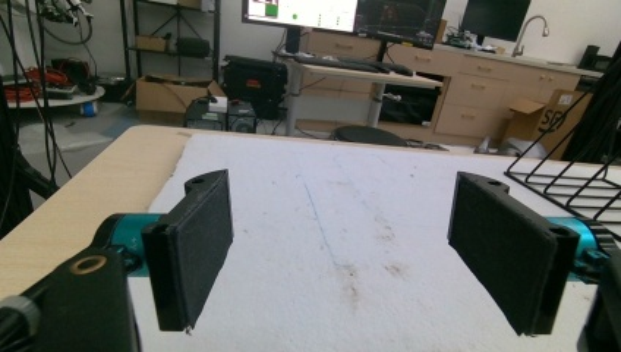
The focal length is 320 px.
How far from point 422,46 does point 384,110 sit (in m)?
0.963

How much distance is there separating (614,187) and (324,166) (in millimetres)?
443

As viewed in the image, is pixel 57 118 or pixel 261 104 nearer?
pixel 57 118

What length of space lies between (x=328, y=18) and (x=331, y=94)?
83.4 centimetres

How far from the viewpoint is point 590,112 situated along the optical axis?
1.255m

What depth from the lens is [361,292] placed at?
0.204 meters

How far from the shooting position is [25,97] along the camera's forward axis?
2.041m

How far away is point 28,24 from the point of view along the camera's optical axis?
6.551 feet

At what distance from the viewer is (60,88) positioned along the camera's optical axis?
2.199 metres

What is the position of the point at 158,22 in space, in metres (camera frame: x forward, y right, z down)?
(2.851, -1.374, -1.381)

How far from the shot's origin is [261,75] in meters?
2.761

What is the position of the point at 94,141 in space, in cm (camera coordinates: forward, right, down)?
(198.2, -136.1, -21.4)

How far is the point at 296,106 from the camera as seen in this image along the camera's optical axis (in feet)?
6.326

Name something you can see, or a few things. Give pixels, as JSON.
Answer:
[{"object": "monitors", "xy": [344, 13]}]

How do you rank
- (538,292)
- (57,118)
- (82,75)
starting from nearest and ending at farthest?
(538,292), (57,118), (82,75)

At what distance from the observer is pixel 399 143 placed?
1358mm

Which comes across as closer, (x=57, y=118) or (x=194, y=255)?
(x=194, y=255)

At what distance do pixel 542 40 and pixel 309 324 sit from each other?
418.7 cm
